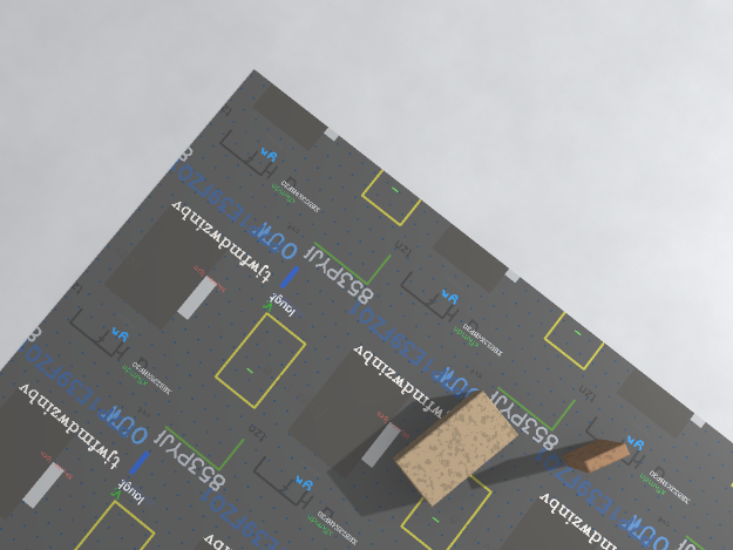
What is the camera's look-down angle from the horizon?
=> About 83 degrees
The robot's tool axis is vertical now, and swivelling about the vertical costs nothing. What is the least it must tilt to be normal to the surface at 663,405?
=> About 0 degrees
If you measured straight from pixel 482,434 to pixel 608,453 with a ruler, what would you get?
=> About 0.076 m
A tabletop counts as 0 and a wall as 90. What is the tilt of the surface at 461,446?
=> About 0 degrees
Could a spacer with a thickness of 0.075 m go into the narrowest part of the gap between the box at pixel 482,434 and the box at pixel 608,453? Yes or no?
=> No
